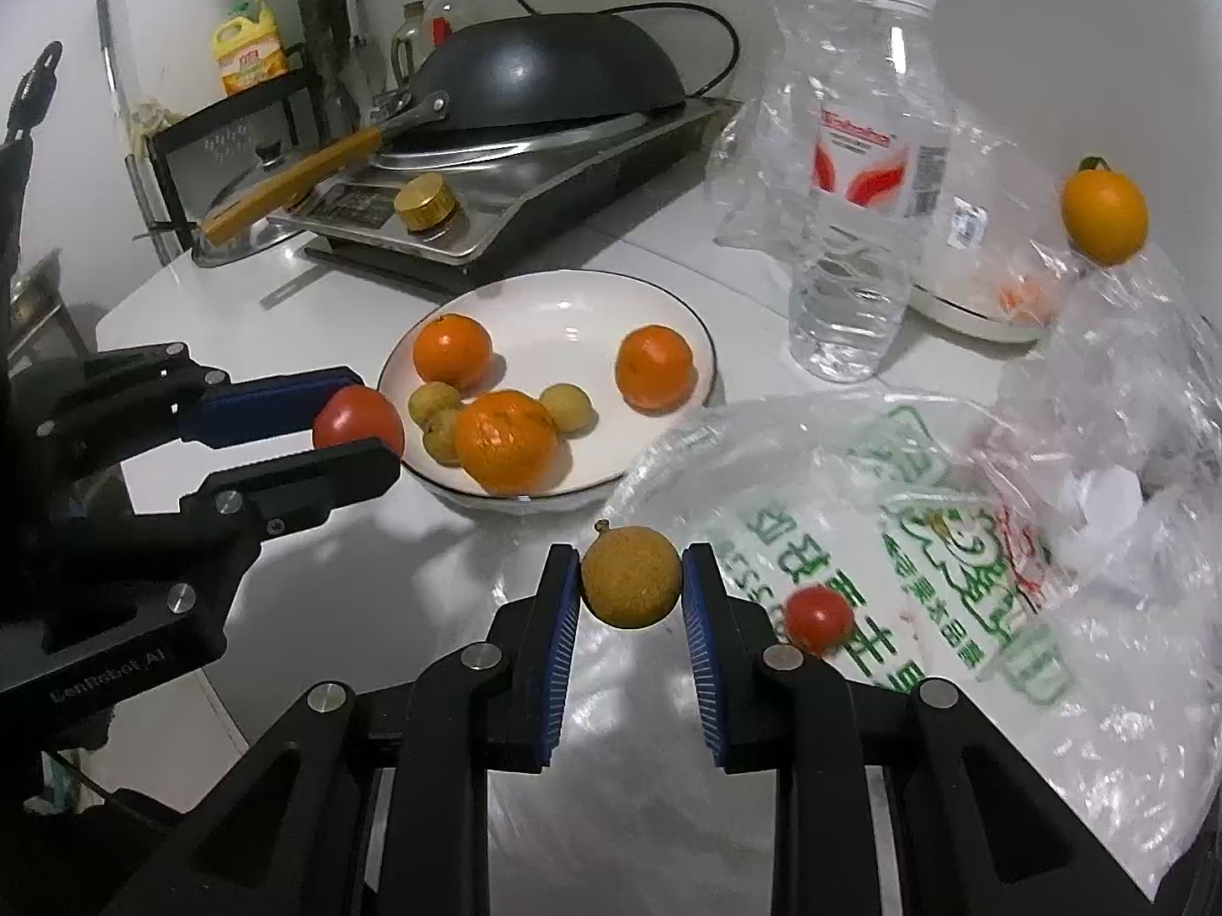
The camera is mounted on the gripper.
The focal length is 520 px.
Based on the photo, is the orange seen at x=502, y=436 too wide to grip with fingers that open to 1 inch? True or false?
true
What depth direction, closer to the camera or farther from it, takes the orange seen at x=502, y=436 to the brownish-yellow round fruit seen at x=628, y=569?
closer
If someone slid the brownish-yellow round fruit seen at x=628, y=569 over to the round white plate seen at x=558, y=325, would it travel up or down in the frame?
up
